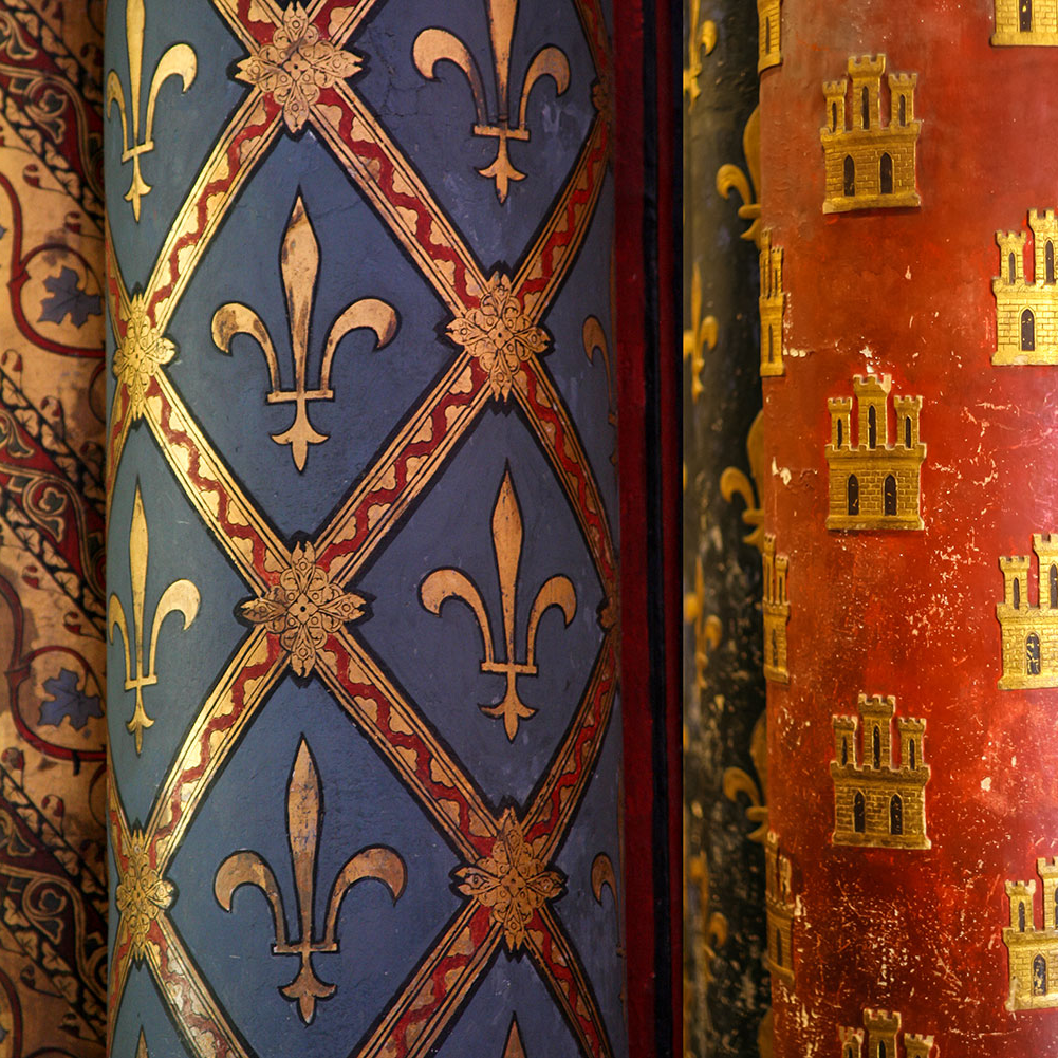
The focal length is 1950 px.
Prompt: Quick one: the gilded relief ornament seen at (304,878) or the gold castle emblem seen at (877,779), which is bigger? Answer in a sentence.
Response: When sizing up the gilded relief ornament seen at (304,878) and the gold castle emblem seen at (877,779), the larger one is the gilded relief ornament.

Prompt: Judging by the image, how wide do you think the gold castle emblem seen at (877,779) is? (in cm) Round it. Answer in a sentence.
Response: The width across the gold castle emblem seen at (877,779) works out to 5 cm.

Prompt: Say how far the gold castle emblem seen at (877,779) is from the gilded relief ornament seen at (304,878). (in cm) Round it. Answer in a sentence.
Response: As the crow flies, the gold castle emblem seen at (877,779) to the gilded relief ornament seen at (304,878) is 37 cm.

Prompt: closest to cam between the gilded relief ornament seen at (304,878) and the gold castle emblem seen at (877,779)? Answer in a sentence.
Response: Between the gilded relief ornament seen at (304,878) and the gold castle emblem seen at (877,779), the one that comes first in depth is the gold castle emblem.

